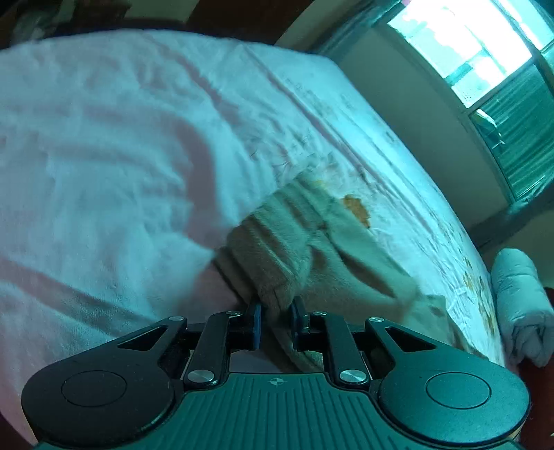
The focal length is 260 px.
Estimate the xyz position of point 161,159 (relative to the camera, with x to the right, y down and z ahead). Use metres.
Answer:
(-0.089, -0.062, 0.180)

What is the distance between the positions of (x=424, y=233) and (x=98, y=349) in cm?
57.9

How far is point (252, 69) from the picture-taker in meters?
0.38

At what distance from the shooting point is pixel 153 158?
0.17 m

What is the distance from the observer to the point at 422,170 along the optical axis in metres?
1.01

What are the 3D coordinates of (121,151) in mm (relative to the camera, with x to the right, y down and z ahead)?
(-113, -64, 157)

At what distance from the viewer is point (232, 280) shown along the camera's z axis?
0.15m

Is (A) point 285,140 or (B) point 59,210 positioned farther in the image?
(A) point 285,140

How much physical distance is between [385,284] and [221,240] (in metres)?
0.13

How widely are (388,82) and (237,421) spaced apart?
1.69 m

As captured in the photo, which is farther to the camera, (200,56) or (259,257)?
(200,56)

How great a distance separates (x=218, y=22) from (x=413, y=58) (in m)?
1.36

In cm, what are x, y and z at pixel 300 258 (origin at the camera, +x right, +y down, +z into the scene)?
(1.5, 1.2, 16.1)

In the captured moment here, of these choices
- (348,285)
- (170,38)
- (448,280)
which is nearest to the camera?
(348,285)

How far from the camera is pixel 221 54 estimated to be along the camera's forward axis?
0.34 meters

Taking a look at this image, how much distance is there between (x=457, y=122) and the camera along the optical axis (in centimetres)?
119.5

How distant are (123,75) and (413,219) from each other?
550mm

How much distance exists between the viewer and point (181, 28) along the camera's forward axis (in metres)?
1.37

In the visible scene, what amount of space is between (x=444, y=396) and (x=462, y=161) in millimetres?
1789

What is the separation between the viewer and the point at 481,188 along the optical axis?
4.335ft

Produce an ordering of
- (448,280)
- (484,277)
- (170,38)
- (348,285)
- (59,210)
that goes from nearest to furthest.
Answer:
(59,210), (348,285), (170,38), (448,280), (484,277)

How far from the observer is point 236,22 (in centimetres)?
132.5

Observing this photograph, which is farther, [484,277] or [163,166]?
[484,277]
